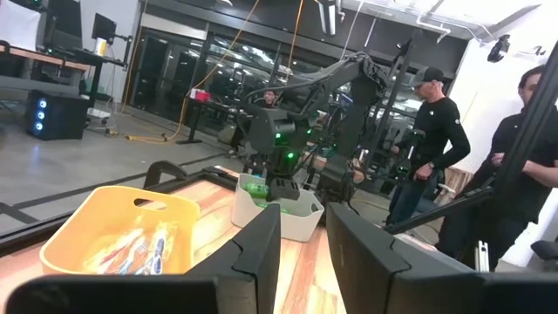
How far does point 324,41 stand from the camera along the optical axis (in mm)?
3984

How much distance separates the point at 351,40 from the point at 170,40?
2.928 metres

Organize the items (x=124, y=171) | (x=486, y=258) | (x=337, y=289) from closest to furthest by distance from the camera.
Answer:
1. (x=337, y=289)
2. (x=486, y=258)
3. (x=124, y=171)

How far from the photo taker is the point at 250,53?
435.6 centimetres

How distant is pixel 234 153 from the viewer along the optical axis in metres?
4.736

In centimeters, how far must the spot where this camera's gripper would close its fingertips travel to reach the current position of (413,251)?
4.8

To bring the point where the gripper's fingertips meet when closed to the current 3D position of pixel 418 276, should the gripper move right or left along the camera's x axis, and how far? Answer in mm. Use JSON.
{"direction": "right", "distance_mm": 17}

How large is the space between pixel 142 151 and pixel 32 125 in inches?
46.27

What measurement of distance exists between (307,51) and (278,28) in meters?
0.595

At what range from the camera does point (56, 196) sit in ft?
7.066

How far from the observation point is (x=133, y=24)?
177.54 inches

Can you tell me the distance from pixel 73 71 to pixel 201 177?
3.757m

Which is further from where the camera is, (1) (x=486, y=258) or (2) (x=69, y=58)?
(2) (x=69, y=58)

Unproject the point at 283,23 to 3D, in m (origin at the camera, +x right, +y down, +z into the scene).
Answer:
(0.044, -2.028, 4.171)

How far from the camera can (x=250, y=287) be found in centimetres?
4.9

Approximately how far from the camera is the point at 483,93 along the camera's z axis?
11.316 feet

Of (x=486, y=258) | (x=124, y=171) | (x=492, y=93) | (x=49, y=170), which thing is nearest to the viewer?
(x=486, y=258)

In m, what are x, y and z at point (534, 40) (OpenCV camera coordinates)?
(2.814, -1.325, 3.106)

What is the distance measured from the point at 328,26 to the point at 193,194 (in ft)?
12.145

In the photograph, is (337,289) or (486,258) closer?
(337,289)

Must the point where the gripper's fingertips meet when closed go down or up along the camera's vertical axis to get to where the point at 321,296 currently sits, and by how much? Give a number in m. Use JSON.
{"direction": "down", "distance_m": 0.204}

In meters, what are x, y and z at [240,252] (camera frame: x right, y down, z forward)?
(-0.010, 0.022, 0.067)

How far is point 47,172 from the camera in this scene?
2.479 metres

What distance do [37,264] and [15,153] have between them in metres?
3.203

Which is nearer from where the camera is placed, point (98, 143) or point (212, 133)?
point (98, 143)

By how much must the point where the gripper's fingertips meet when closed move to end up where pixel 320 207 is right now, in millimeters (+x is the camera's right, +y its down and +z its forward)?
(85, 95, 572)

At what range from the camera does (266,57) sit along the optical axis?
4.297m
